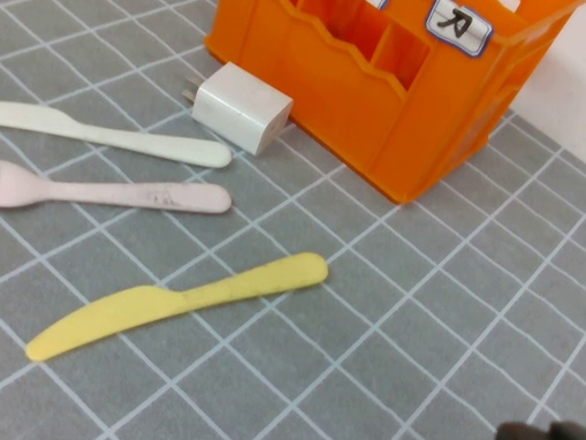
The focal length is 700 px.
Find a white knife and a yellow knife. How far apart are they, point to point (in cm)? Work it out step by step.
White knife: pixel (39, 119), depth ~ 43.1 cm
Yellow knife: pixel (134, 306), depth ~ 36.4 cm
Gap across the image ~ 13.3 cm
Depth gap = 43.1 - 36.4 = 6.7 cm
Distance = sqrt(gap across the image**2 + depth gap**2) = sqrt(13.3**2 + 6.7**2) = 14.9 cm
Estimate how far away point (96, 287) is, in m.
0.37
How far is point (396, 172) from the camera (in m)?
0.47
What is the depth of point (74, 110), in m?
0.45
